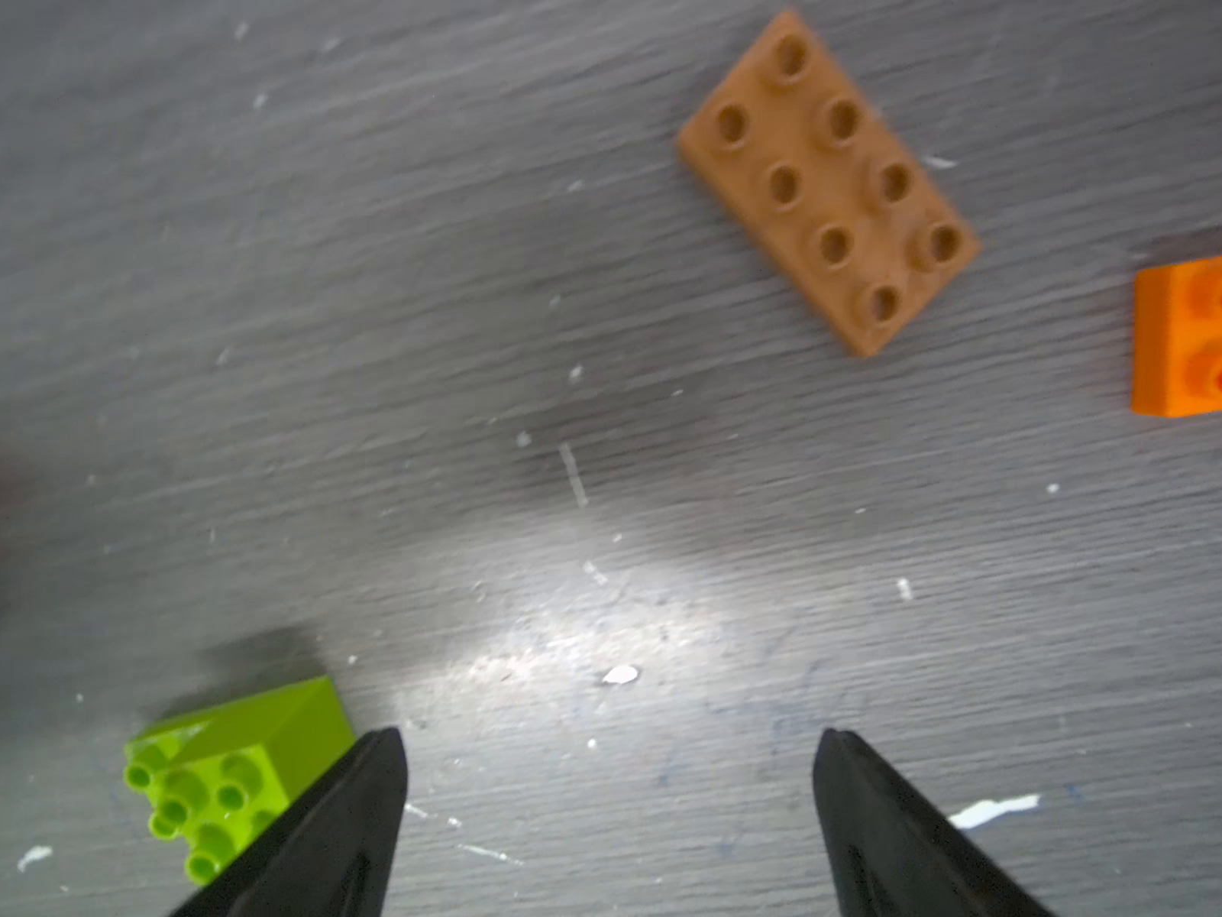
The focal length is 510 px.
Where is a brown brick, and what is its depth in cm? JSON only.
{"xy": [825, 183], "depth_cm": 10.8}
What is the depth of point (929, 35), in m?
0.109
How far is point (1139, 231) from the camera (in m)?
0.113
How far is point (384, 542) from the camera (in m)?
0.142
